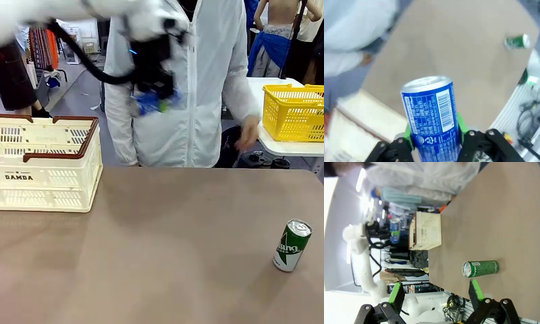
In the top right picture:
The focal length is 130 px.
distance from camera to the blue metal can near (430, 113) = 102 mm
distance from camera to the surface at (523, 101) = 657 mm
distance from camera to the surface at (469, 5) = 402 mm
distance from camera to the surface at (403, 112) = 477 mm
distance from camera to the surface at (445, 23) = 440 mm
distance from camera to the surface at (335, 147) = 422 mm
